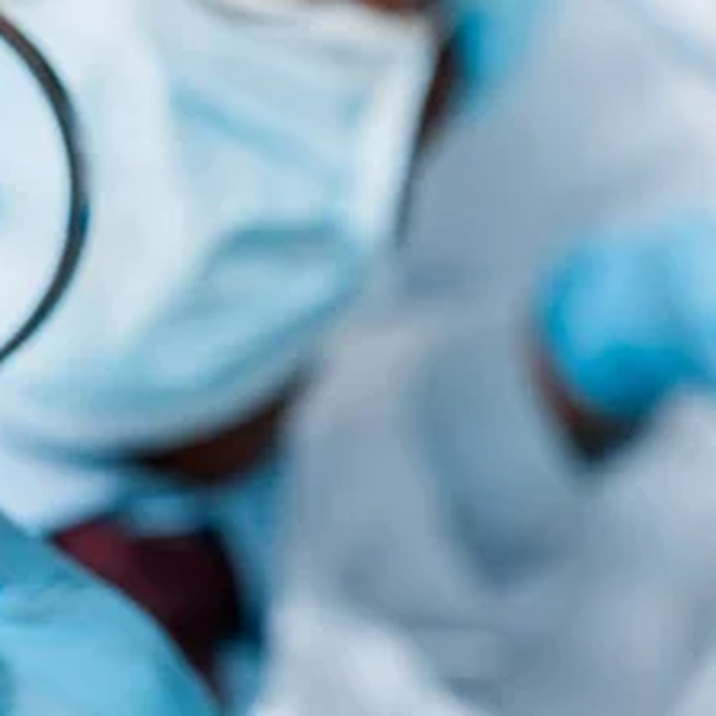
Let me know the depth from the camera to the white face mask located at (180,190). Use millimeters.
Approx. 693 millimeters
